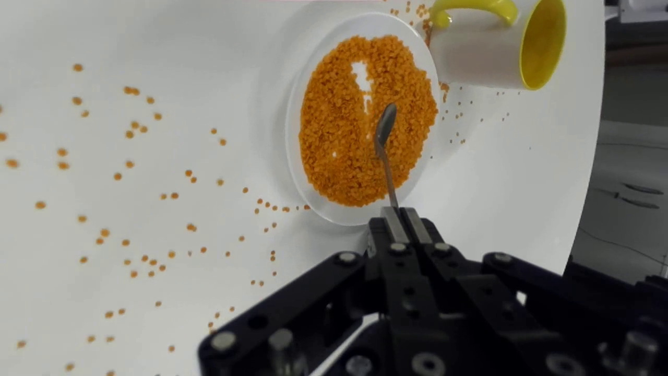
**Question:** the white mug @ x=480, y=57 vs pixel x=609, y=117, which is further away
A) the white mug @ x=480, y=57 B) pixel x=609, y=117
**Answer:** B

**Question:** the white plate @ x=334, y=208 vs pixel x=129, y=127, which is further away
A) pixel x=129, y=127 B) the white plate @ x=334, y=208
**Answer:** B

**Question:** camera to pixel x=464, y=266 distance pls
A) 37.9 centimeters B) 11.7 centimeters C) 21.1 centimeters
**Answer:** B

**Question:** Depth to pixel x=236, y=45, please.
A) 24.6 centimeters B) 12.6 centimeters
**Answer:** A

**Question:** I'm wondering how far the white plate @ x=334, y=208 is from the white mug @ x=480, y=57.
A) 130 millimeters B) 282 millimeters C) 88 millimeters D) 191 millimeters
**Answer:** D

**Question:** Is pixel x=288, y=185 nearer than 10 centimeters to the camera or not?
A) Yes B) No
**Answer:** B

